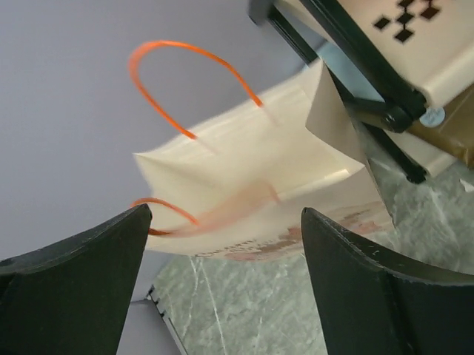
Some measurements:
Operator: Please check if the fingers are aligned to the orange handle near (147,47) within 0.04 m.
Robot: no
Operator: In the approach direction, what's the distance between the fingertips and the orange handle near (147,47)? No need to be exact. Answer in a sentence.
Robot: Counting only the direction the gripper points, the orange handle near (147,47) is ahead of the jaw tips by 0.24 m.
